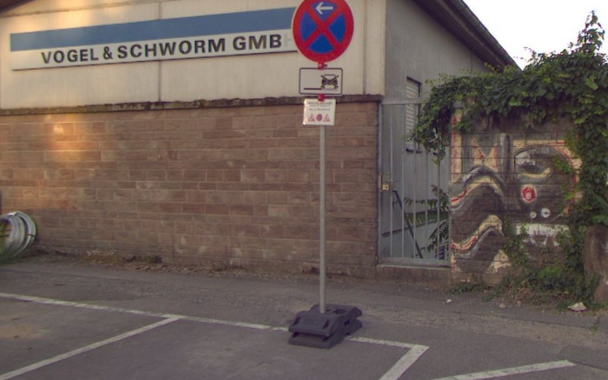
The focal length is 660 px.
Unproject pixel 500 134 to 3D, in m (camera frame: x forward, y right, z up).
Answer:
(7.52, 2.28, 0.62)

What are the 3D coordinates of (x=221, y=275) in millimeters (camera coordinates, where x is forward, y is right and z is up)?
(8698, -1053, -1058)

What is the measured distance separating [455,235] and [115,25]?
605cm

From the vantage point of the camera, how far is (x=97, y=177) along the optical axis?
10.1 m

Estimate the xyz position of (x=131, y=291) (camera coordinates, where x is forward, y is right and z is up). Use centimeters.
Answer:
(774, -196, -111)

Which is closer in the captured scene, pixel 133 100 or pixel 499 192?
pixel 499 192

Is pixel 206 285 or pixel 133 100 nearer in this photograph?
pixel 206 285

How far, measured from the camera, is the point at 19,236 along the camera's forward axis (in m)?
10.5

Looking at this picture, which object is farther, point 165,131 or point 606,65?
point 165,131

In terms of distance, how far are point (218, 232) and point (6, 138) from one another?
163 inches

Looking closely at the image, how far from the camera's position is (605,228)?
6.62 meters

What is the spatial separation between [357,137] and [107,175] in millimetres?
3986

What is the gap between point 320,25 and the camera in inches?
219

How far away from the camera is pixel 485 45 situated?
1344cm

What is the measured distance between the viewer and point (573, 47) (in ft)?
24.1

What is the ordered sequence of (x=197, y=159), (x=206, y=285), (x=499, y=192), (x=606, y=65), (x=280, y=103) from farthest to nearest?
(x=197, y=159)
(x=280, y=103)
(x=206, y=285)
(x=499, y=192)
(x=606, y=65)

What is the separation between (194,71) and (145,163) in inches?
57.5

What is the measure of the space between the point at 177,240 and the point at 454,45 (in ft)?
19.8

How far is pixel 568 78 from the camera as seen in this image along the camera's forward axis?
693 cm

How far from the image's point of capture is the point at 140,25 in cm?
1011

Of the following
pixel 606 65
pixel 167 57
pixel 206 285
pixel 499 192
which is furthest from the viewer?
pixel 167 57

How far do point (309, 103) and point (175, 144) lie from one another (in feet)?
7.07

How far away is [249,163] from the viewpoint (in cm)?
896
